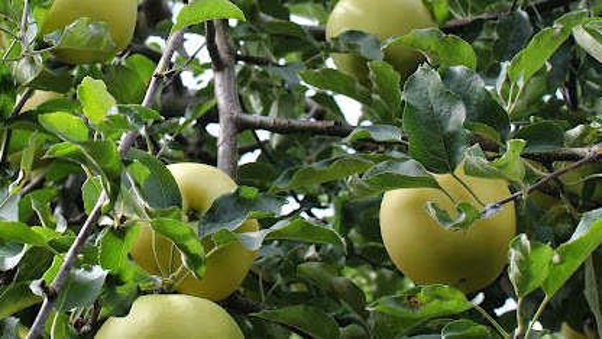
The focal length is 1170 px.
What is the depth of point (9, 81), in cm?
67.2
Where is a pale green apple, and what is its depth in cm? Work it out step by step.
Position in the image: (381, 23)
Edges: (326, 29), (434, 22)
Span in pixels = sqrt((434 - 326)**2 + (29 - 22)**2) = 108 px
Real span ~ 7.8 cm
Distance from the camera = focal length * real span / span in pixels = 1170 * 7.8 / 108 = 84.5 cm
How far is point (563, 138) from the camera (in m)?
0.66
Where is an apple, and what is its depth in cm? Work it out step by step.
Position in the image: (194, 209)
Edges: (197, 164), (198, 296)
Span in pixels = sqrt((198 - 197)**2 + (296 - 164)**2) = 132 px
Real span ~ 7.4 cm
Distance from the camera = focal length * real span / span in pixels = 1170 * 7.4 / 132 = 65.6 cm
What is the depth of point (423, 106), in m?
0.63
